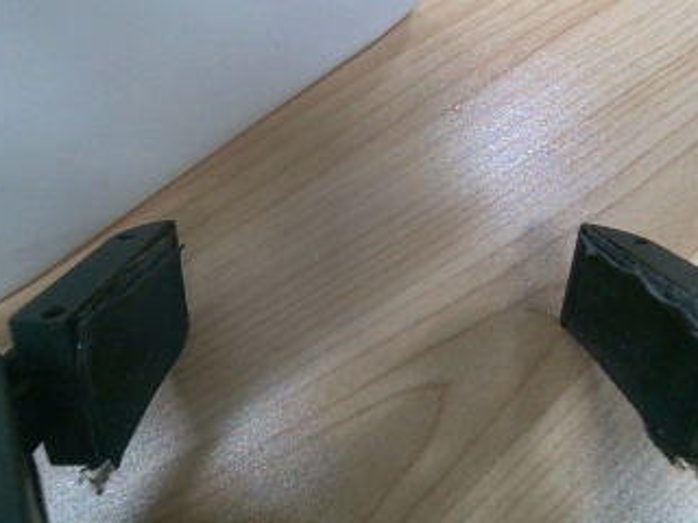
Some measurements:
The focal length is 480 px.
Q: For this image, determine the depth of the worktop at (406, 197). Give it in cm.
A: Approximately 11.7 cm
